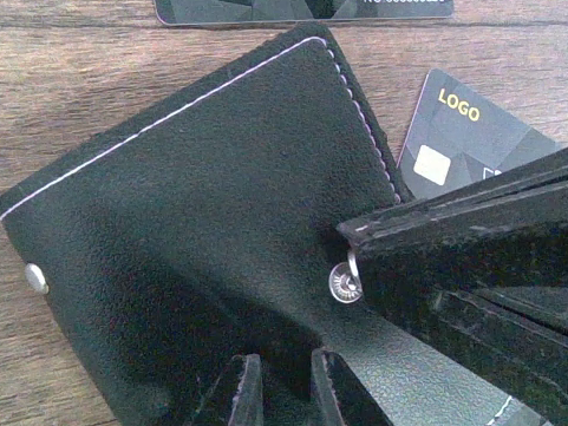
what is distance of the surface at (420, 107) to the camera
0.130 m
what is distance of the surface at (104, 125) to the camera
0.101 m
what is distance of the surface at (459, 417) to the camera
0.104 m
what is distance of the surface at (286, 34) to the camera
0.095 m
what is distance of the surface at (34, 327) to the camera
0.095 m
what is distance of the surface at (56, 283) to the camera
0.085 m
